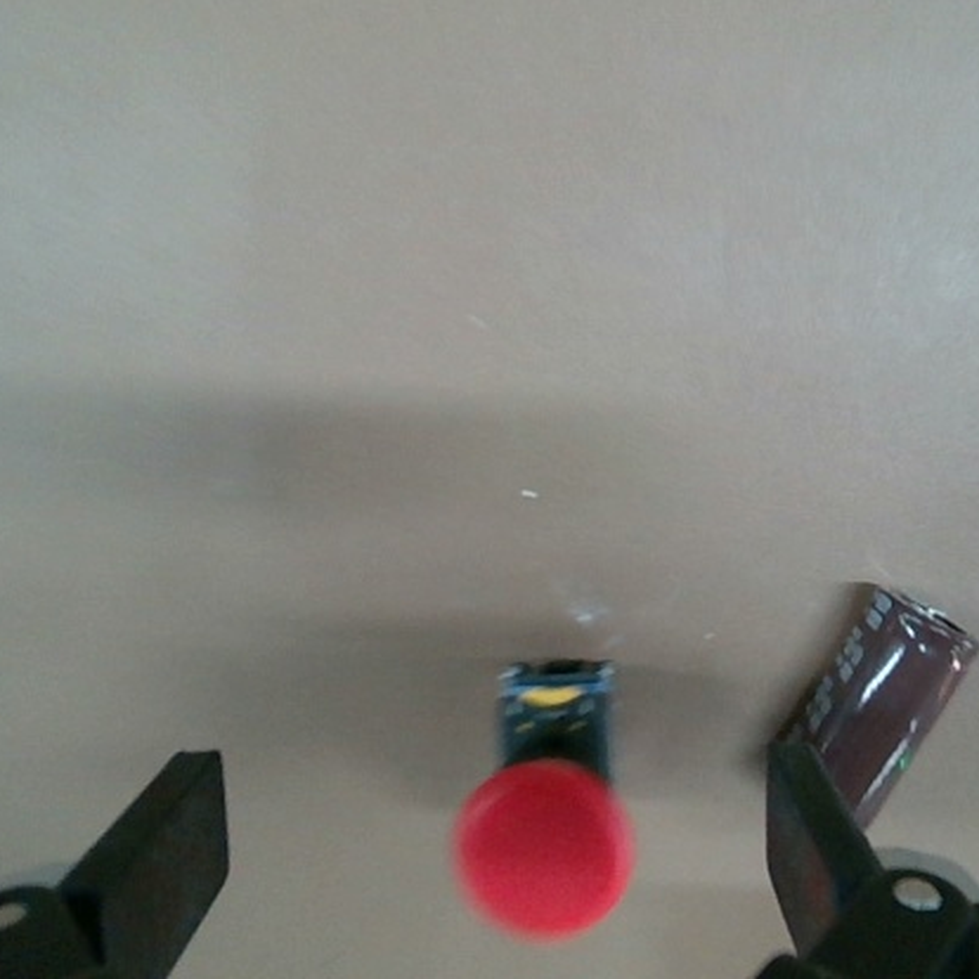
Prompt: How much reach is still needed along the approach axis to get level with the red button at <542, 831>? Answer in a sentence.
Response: Depth-wise, along the approach, the red button at <542, 831> lies in front of the fingers by 2.7 centimeters.

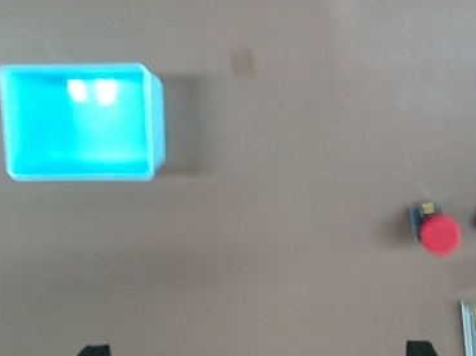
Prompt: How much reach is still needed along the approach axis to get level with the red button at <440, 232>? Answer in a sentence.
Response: Depth-wise, along the approach, the red button at <440, 232> lies in front of the fingers by 31.6 centimeters.

